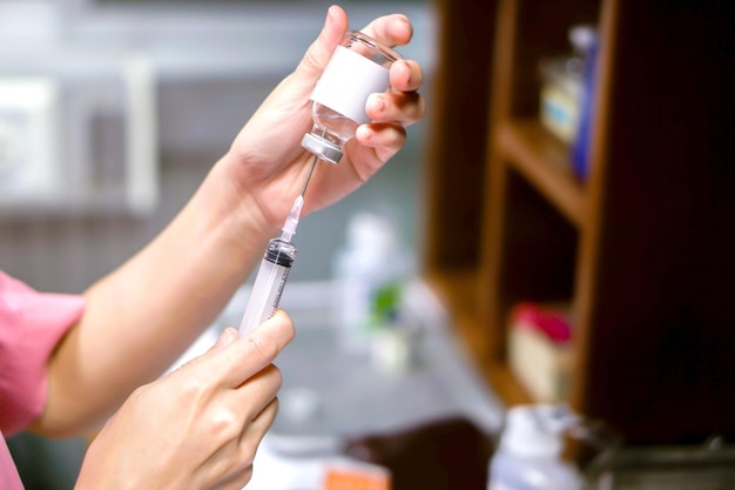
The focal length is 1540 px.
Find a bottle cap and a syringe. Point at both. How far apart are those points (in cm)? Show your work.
Bottle cap: pixel (533, 431), depth ~ 107.5 cm
Syringe: pixel (275, 269), depth ~ 90.1 cm
Gap across the image ~ 20.6 cm
Depth gap = 107.5 - 90.1 = 17.4 cm
Straight-line distance = sqrt(gap across the image**2 + depth gap**2) = sqrt(20.6**2 + 17.4**2) = 27.0 cm
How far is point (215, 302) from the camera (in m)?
1.03
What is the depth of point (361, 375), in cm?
139.9
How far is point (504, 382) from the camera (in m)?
1.32
